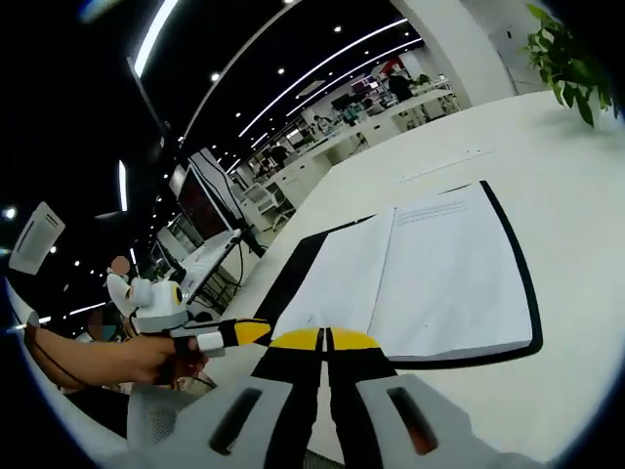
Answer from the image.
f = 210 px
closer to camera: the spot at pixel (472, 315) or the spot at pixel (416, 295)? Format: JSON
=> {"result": "spot at pixel (472, 315)"}
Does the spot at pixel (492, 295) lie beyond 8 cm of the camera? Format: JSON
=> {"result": true}
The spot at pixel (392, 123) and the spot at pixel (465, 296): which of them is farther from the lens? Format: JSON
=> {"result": "spot at pixel (392, 123)"}
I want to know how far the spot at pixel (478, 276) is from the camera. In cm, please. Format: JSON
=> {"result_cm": 17.8}
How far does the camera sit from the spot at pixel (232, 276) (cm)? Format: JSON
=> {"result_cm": 192.9}
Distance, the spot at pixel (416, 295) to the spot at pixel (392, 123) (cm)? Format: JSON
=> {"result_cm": 226.8}
